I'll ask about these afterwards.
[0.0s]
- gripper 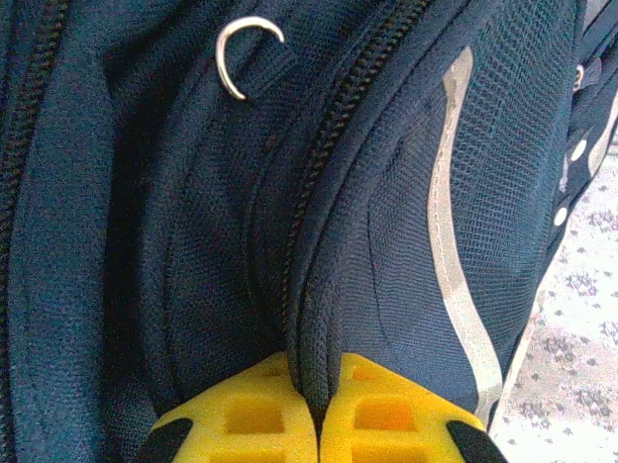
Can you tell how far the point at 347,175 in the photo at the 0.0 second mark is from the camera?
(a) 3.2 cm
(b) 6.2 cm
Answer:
(b)
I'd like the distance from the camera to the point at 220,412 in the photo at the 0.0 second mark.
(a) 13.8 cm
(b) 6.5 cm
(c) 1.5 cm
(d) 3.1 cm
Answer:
(b)
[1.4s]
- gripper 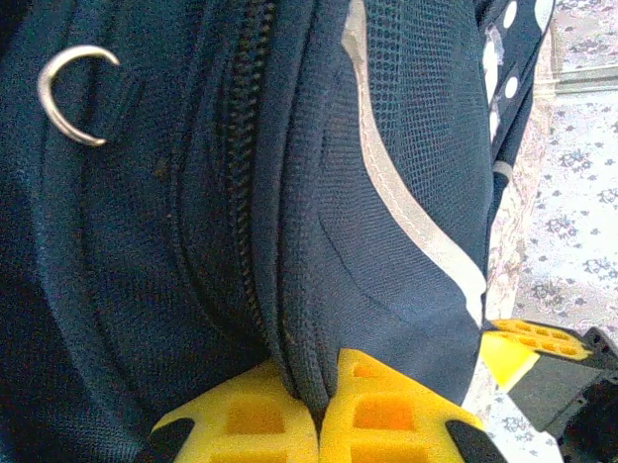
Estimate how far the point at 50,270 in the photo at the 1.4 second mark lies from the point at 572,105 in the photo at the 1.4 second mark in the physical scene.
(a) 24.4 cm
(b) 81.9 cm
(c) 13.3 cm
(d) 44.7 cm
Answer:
(b)
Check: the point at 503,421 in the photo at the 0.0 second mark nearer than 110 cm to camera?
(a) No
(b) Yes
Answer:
(b)
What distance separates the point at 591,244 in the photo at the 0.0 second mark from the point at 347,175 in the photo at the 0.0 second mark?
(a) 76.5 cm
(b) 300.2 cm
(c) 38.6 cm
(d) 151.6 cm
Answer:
(a)
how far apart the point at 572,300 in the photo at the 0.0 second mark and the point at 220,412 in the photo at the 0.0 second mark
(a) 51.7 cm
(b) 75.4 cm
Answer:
(b)
